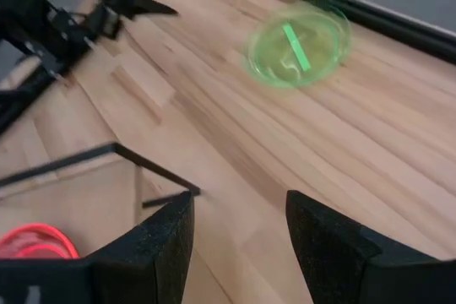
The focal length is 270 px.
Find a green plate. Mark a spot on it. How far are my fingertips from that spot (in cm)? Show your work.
Where the fingertips would meet: pixel (243, 200), depth ≈ 10.9 cm
Green plate: pixel (297, 50), depth ≈ 42.4 cm
Forward = object depth - fingertip depth = 42.4 - 10.9 = 31.5 cm
Right of the fingertips ≈ 11.5 cm
Down from the fingertips ≈ -18.1 cm
Total distance = √(forward² + right² + down²) = √(31.5² + 11.5² + (-18.1)²) = 38.1 cm
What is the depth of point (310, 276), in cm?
8.6
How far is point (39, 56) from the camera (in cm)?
64.9
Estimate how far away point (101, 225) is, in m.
0.250
